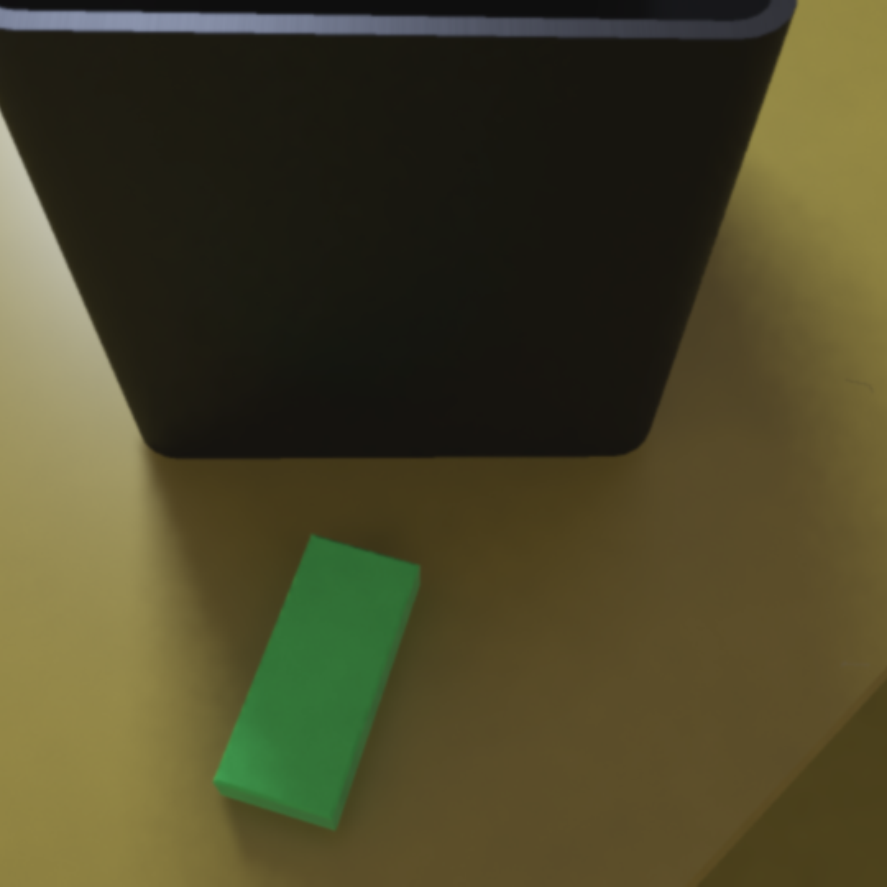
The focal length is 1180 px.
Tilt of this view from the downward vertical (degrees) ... 29
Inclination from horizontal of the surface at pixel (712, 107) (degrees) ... 90
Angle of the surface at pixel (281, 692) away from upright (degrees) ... 90
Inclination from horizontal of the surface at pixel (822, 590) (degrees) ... 0
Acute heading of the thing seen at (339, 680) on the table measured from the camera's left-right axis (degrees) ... 73
